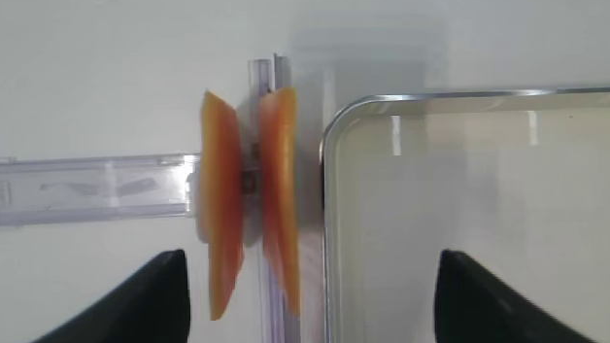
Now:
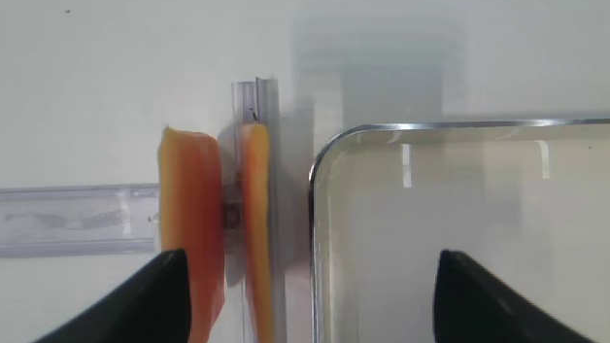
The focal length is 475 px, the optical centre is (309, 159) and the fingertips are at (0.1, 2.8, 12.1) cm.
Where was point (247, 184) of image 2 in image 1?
[270, 149]
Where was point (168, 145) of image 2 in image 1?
[209, 107]
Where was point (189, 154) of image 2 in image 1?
[224, 119]
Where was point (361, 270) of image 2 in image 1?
[365, 233]
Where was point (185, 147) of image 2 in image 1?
[221, 112]
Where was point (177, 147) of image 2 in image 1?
[216, 110]
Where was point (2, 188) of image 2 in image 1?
[37, 160]
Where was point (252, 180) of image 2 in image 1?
[278, 143]
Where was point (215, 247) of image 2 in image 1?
[238, 209]
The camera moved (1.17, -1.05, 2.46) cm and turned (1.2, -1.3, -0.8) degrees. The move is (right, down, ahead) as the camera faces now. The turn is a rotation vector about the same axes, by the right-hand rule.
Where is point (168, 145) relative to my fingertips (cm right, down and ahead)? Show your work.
Match in image 1: (209, 107)
Lens distortion: small
Corrected for the turn = (209, 107) rotated by (-1.2, 1.3, 0.8) degrees = (221, 116)
Shift in x = 221 - 168 = 53 px
Pixels from centre = 221 - 309 = -88 px
Depth = (focal length * move right - pixels from centre * move ahead) / shift = (475 * 1.17 - (-88) * 2.46) / 53 = (555.75 - (-216.48)) / 53 = 772.23 / 53 = 14.6 cm
Right of the camera = (x - centre x) * depth / focal length = (168 - 309) * 14.6 / 475 = -4.3 cm
Down from the camera = (y - centre y) * depth / focal length = (145 - 159) * 14.6 / 475 = -0.4 cm
Offset = (right, down, depth) - fingertips = (-4.3, -0.4, 14.6) - (0.1, 2.8, 12.1) = (-4.4, -3.2, 2.5) cm
Between the fingers? no
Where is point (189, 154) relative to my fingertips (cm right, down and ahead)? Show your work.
Match in image 1: (224, 119)
Lens distortion: small
Corrected for the turn = (224, 119) rotated by (-1.2, 1.3, 0.8) degrees = (236, 128)
Shift in x = 236 - 189 = 47 px
Pixels from centre = 236 - 309 = -73 px
Depth = (focal length * move right - pixels from centre * move ahead) / shift = (475 * 1.17 - (-73) * 2.46) / 47 = (555.75 - (-179.58)) / 47 = 735.33 / 47 = 15.6 cm
Right of the camera = (x - centre x) * depth / focal length = (189 - 309) * 15.6 / 475 = -3.9 cm
Down from the camera = (y - centre y) * depth / focal length = (154 - 159) * 15.6 / 475 = -0.2 cm
Offset = (right, down, depth) - fingertips = (-3.9, -0.2, 15.6) - (0.1, 2.8, 12.1) = (-4.0, -3.0, 3.5) cm
Between the fingers? no
